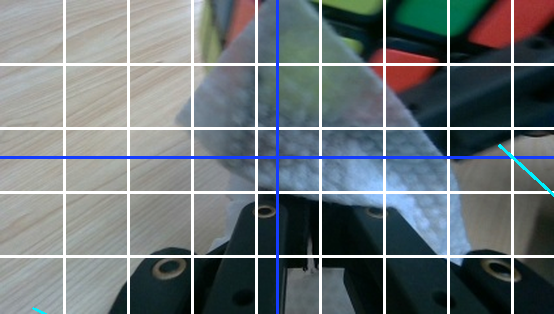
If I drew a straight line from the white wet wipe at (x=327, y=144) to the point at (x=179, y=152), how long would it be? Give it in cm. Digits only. 12.2
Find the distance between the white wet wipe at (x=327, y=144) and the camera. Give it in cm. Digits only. 8.1
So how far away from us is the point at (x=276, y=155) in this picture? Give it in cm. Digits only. 8.3
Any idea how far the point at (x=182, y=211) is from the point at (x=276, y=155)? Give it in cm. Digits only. 9.3
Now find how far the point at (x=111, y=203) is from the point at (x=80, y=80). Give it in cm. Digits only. 10.3
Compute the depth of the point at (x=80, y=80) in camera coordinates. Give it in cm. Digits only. 19.7
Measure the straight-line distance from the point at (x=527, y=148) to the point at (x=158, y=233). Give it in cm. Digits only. 28.9
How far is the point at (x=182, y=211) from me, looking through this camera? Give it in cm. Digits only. 15.5
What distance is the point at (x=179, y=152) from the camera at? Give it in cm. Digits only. 17.6
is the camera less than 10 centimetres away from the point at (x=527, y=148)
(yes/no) no
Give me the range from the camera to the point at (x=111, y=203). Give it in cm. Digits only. 15.1
